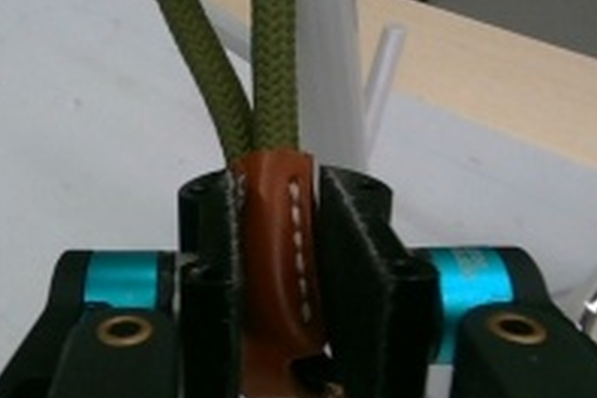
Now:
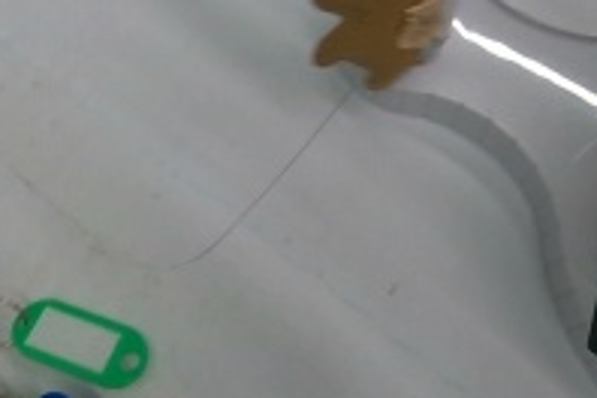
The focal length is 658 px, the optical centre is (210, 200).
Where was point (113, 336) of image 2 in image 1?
out of view
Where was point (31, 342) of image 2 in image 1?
out of view
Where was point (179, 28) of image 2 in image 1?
hidden
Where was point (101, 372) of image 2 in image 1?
out of view
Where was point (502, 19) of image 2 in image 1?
hidden
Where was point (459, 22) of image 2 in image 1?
hidden
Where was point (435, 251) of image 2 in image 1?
out of view
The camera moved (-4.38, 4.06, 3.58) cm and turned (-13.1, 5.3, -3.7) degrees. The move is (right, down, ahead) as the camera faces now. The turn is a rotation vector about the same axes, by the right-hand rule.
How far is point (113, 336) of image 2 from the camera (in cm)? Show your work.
In image 1: out of view, so can't triangulate
Depth by eye ≈ 21.9 cm
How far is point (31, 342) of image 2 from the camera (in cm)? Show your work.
In image 1: out of view, so can't triangulate
Depth by eye ≈ 22.1 cm
